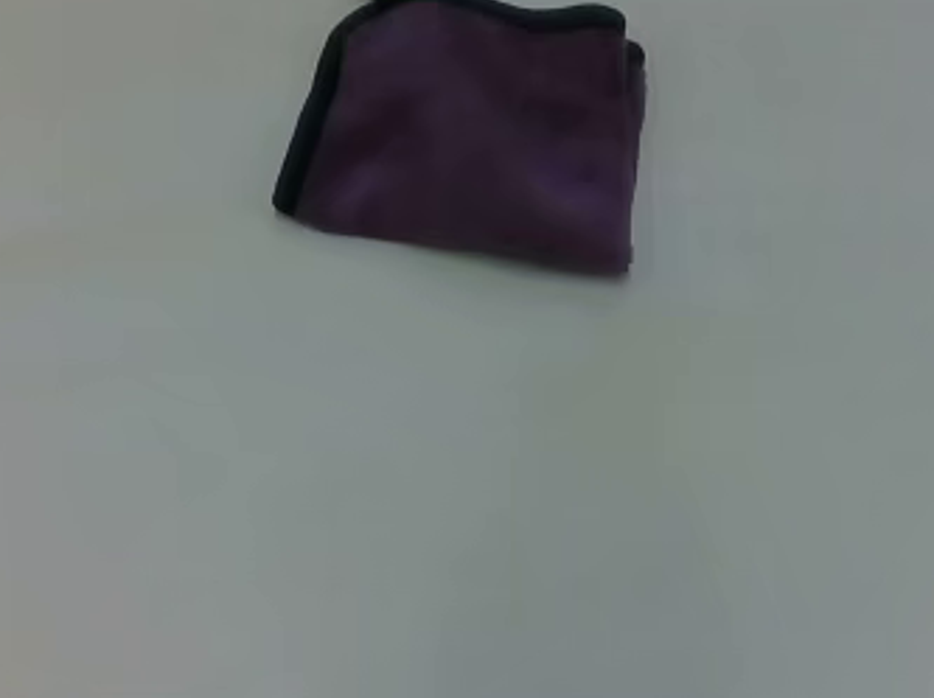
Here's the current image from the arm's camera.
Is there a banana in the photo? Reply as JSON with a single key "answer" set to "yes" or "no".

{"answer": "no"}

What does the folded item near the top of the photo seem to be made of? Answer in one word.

Fabric

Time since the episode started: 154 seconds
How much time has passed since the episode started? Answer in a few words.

154 seconds

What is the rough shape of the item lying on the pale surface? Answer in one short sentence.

It is roughly a four-sided shape with one rounded corner.

Do you know how wide the rag at pixel (467, 138) is (centimetres)? Number only.

11.9

